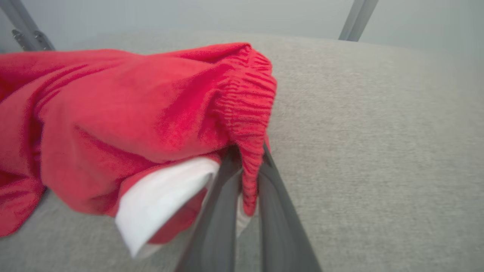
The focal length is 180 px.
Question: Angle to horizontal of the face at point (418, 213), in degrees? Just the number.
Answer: 0

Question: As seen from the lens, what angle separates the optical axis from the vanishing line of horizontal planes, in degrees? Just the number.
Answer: 53

